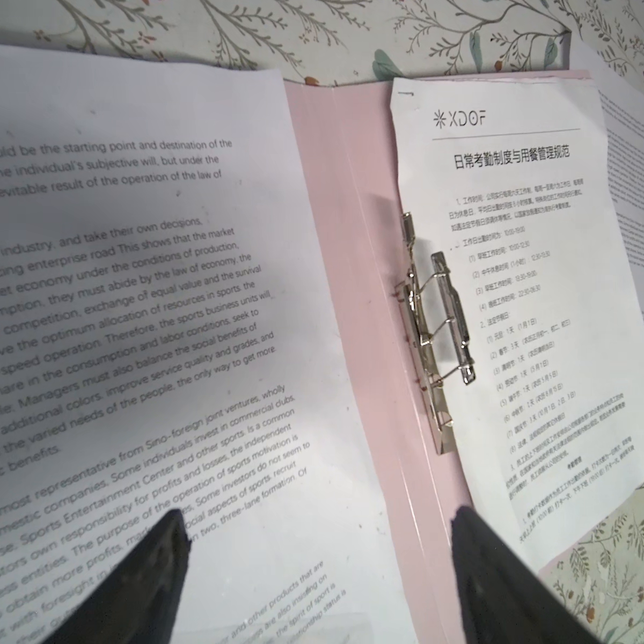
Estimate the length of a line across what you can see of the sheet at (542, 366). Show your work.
Actual span ≈ 30.2 cm
Edges: (486, 82), (577, 537)
Span in the image = √((577 − 486)² + (537 − 82)²) = 464 px
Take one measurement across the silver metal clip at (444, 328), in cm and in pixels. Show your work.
Actual span ≈ 3.0 cm
Edges: (408, 337), (465, 323)
Span in the image = √((465 − 408)² + (337 − 323)²) = 59 px
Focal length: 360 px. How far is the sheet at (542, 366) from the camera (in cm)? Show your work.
Distance = focal length × actual span ÷ span in the image = 360 × 30.2 ÷ 464 = 23.4 cm
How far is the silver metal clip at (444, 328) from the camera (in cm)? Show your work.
Distance = focal length × actual span ÷ span in the image = 360 × 3.0 ÷ 59 = 18.3 cm
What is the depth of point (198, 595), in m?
0.140
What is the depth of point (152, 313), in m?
0.143
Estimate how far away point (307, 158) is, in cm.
18.0
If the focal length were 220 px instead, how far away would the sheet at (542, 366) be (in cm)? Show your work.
Distance = focal length × actual span ÷ span in the image = 220 × 30.2 ÷ 464 = 14.3 cm
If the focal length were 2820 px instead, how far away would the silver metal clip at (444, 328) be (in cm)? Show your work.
Distance = focal length × actual span ÷ span in the image = 2820 × 3.0 ÷ 59 = 143.4 cm
